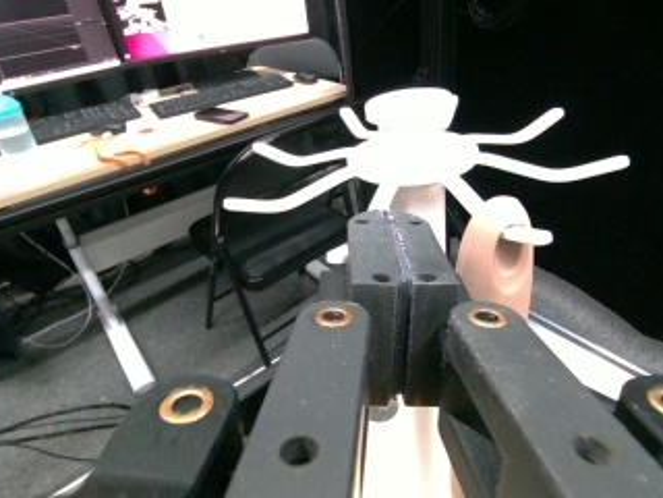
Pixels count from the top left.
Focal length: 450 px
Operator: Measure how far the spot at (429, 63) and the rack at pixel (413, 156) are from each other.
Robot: ~135 centimetres
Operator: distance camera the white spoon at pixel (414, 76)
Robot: no white spoon in this image
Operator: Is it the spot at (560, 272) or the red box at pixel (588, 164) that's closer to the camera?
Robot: not in view
